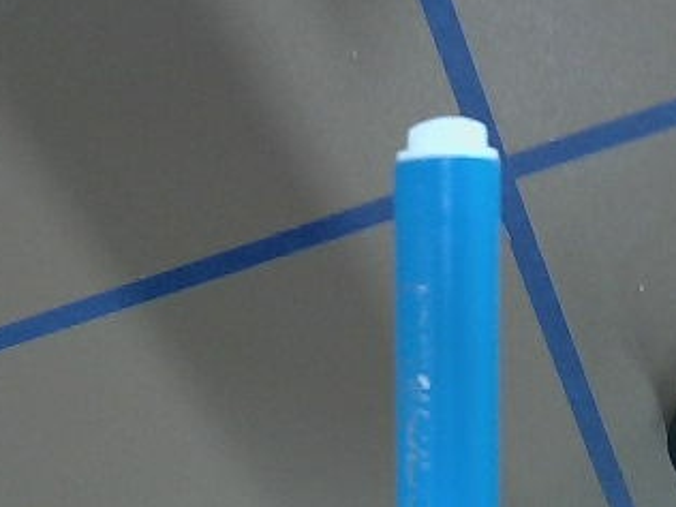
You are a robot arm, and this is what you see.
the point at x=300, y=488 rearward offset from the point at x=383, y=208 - 6.9 cm
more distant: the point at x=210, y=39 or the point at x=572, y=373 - The point at x=572, y=373
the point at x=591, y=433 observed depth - 40.8 cm
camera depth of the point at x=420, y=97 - 34.3 cm
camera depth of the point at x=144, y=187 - 36.8 cm
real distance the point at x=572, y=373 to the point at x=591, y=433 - 3.2 cm
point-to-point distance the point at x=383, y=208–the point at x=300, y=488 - 14.3 cm
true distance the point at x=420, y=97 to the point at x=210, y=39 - 7.4 cm
